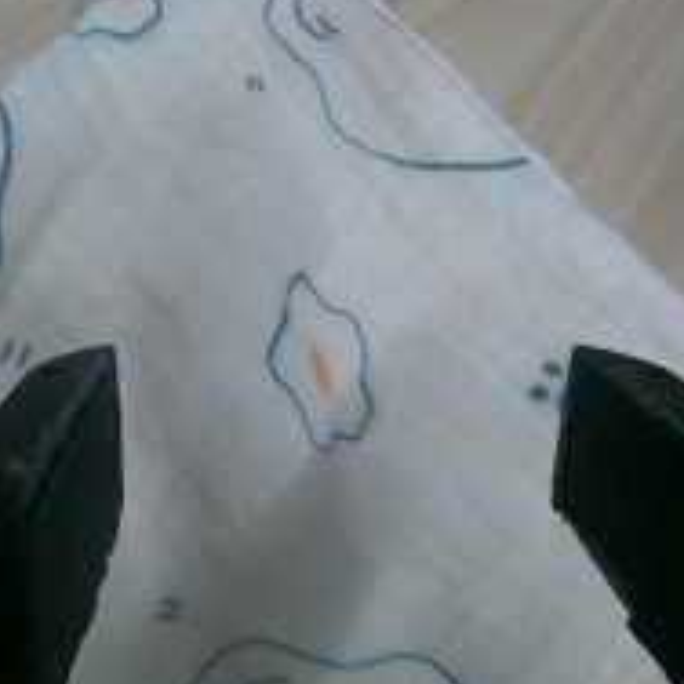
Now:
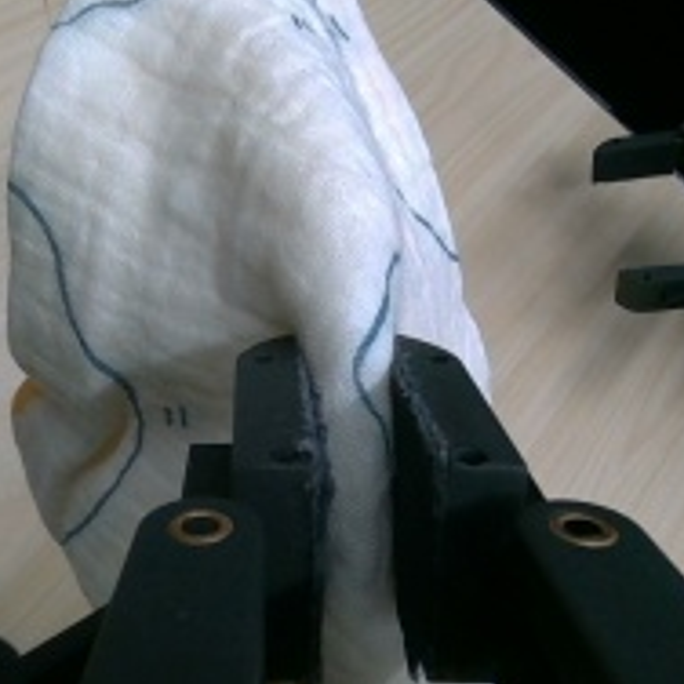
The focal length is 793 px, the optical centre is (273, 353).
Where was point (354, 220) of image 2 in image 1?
moved
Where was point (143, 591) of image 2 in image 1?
on the gripper
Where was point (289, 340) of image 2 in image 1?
moved
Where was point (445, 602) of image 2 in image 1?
on the gripper
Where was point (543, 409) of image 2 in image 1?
out of view
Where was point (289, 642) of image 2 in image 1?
on the gripper
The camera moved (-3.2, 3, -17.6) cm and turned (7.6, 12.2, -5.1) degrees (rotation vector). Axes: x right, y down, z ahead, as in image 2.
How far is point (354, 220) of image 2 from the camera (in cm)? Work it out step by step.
In image 1: it moved, so can't triangulate
Estimated depth ~ 9.4 cm
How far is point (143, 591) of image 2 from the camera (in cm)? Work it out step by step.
In image 1: it moves with the camera, so can't triangulate
Estimated depth ~ 6.3 cm
